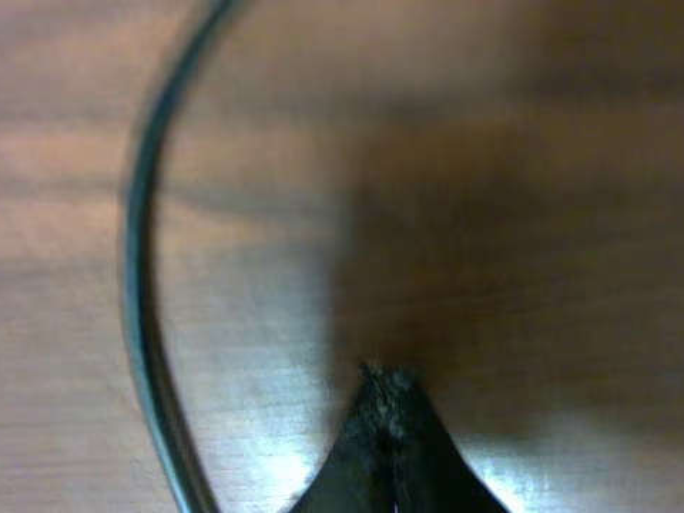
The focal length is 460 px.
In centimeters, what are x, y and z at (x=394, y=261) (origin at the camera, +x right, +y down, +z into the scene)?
(1.1, 0.1, 9.5)

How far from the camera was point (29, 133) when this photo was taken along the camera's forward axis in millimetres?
112

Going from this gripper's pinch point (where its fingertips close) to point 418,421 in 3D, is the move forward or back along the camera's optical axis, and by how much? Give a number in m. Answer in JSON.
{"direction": "back", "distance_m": 0.018}

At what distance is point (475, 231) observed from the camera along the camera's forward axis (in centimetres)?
9.1

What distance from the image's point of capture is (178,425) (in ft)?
0.365

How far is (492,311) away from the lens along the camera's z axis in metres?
0.092

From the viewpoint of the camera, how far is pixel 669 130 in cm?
8.1

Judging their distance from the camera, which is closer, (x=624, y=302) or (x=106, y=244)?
(x=624, y=302)

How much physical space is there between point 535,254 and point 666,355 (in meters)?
0.032

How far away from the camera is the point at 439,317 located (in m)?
0.094

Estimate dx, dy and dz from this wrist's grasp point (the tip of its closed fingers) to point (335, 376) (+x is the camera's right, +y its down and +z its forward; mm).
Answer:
(-8, -8, 7)

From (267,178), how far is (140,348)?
0.165ft

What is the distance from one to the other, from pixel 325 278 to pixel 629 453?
0.072m

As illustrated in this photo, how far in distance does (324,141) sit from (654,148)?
0.064 m

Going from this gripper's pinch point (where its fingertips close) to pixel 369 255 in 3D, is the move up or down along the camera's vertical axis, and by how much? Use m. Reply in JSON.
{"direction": "up", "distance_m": 0.035}

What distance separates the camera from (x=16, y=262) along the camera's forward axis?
0.383ft

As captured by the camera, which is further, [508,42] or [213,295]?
[213,295]

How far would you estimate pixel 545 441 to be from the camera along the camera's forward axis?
0.093 meters

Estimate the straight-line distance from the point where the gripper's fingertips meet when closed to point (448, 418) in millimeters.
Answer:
16

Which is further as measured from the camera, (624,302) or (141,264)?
(141,264)

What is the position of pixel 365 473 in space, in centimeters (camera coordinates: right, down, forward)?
(0.3, 3.0, 6.4)

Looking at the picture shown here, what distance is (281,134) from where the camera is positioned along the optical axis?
9.9cm

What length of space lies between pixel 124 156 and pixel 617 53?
10.4cm

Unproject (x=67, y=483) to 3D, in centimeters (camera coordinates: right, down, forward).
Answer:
(-6.8, 5.7, 12.1)

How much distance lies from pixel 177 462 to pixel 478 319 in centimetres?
7.8
